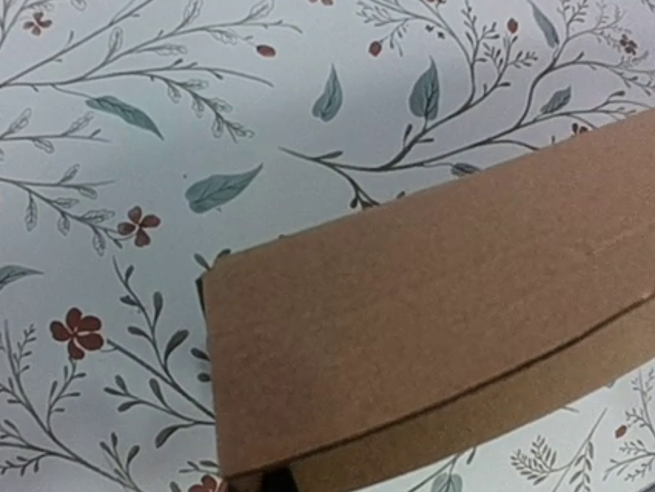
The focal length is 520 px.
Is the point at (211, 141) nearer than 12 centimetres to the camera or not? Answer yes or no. no
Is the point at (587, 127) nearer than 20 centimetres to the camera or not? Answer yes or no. no
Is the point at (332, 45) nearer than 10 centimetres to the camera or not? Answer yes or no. no
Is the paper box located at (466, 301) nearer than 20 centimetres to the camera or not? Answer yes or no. yes
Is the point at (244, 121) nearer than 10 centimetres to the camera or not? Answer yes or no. no
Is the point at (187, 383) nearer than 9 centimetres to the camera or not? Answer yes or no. no
